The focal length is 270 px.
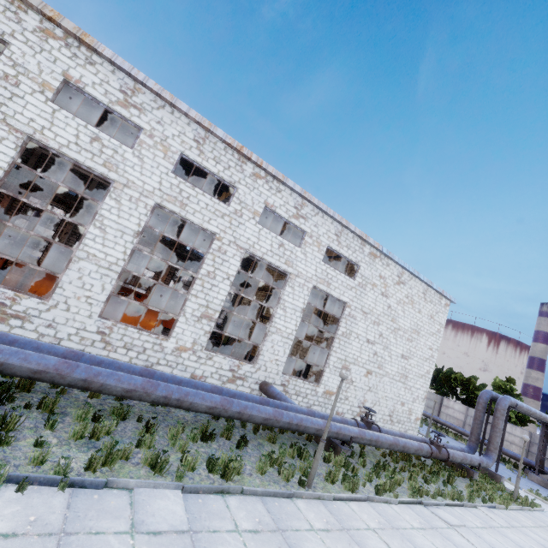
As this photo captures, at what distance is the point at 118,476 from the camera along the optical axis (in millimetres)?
5504

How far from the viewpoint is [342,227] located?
1655cm

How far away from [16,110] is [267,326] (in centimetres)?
1289

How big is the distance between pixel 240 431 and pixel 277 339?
17.1ft

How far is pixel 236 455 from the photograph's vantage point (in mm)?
8172

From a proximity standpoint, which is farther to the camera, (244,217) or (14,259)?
(244,217)

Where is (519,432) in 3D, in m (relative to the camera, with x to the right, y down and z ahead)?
(25.31, 16.39, 28.27)

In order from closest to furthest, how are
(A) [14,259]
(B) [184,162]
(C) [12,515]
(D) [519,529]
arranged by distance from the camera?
(C) [12,515] < (A) [14,259] < (D) [519,529] < (B) [184,162]

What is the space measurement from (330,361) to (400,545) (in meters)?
9.44

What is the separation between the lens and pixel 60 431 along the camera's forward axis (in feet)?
20.2

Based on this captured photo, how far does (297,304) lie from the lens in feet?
49.3

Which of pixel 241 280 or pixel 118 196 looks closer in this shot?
pixel 118 196

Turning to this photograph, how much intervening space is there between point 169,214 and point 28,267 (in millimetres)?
6399

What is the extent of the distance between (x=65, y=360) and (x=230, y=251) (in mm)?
7806

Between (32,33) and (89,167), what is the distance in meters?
4.64

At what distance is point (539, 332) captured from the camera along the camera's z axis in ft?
250

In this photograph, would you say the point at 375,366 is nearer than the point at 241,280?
Yes

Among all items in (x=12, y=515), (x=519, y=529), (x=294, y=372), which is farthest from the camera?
(x=294, y=372)

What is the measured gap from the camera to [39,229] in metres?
39.0

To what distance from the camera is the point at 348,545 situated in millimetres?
6141

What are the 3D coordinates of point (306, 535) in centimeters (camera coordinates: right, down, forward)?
(71, 566, 593)

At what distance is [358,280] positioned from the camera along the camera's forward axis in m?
17.2

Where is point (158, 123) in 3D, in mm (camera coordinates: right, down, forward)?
(-4853, -6333, 11547)
